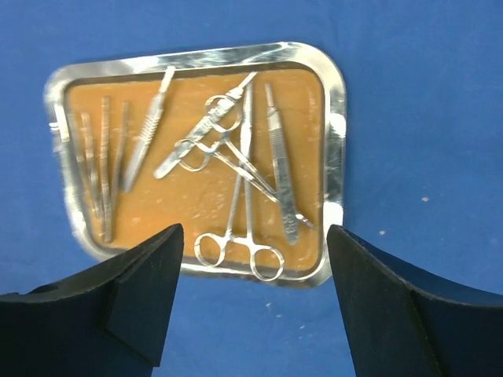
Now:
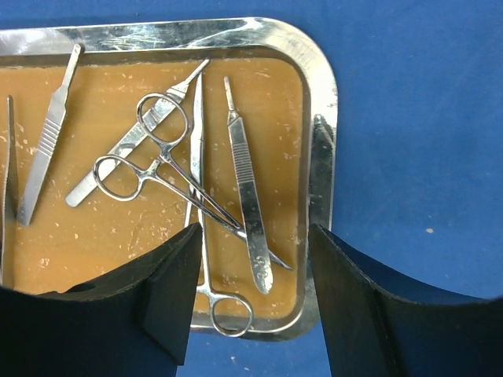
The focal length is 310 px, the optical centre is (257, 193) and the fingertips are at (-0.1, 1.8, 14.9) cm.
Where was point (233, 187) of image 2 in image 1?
[271, 163]
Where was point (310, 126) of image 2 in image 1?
[325, 117]
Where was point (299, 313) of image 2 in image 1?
[319, 265]
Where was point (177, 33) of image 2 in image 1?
[235, 55]
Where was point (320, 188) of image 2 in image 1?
[333, 162]
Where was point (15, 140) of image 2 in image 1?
[125, 131]
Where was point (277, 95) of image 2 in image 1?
[303, 95]
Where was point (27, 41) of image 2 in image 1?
[141, 65]
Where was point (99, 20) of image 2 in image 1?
[185, 49]
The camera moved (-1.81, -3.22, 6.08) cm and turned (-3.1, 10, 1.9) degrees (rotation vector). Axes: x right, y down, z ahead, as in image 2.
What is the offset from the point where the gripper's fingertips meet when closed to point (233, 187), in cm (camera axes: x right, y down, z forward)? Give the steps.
In image 1: (271, 163)
Lens distortion: small
Without the rotation = (271, 163) rotated by (3.1, -10, -1.9) degrees = (215, 146)
Shift in y = 146 − 187 = -41 px
Pixels from centre = 146 − 193 = -47 px
Depth = (focal length × move down − pixels from centre × move ahead) / shift = (310 × (-3.22) − (-47) × 6.08) / (-41) = (-998.2 − (-285.76)) / (-41) = -712.44 / (-41) = 17.4 cm
Right of the camera = (x − centre x) × depth / focal length = (233 − 257) × 17.4 / 310 = -1.3 cm
Down from the camera = (y − centre y) × depth / focal length = (187 − 193) × 17.4 / 310 = -0.3 cm
From the fingertips = (right, down, depth) − fingertips = (-1.3, -0.3, 17.4) − (-0.1, 1.8, 14.9) = (-1.2, -2.1, 2.5) cm
If I closed now, would that point be between the fingertips? no
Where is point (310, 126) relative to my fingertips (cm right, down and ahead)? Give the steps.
In image 1: (325, 117)
Lens distortion: small
Without the rotation = (325, 117) rotated by (3.1, -10, -1.9) degrees = (268, 99)
Shift in x = 268 − 310 = -42 px
Pixels from centre = 268 − 257 = 11 px
Depth = (focal length × move right − pixels from centre × move ahead) / shift = (310 × (-1.81) − 11 × 6.08) / (-42) = (-561.1 − 66.88) / (-42) = -627.98 / (-42) = 15.0 cm
Right of the camera = (x − centre x) × depth / focal length = (310 − 257) × 15.0 / 310 = 2.6 cm
Down from the camera = (y − centre y) × depth / focal length = (126 − 193) × 15.0 / 310 = -3.2 cm
From the fingertips = (right, down, depth) − fingertips = (2.6, -3.2, 15.0) − (-0.1, 1.8, 14.9) = (2.7, -5.0, 0.1) cm
If I closed now, would that point be between the fingertips? no
